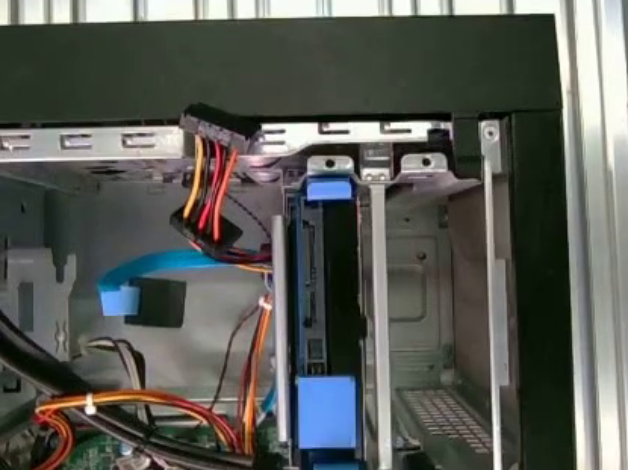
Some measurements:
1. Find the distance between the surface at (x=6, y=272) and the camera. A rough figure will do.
approximately 319 mm
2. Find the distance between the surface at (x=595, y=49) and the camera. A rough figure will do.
approximately 390 mm
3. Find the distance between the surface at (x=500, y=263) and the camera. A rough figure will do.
approximately 214 mm
